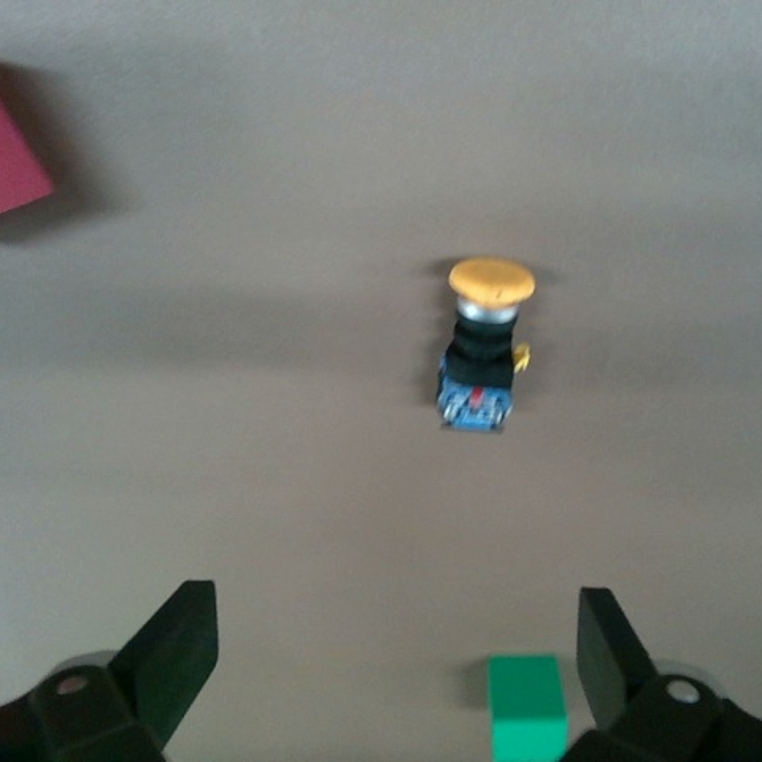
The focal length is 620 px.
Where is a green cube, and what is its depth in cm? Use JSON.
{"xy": [524, 683], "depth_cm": 42.1}
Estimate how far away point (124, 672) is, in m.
0.114
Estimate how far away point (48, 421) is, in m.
0.343
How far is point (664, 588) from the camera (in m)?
0.403
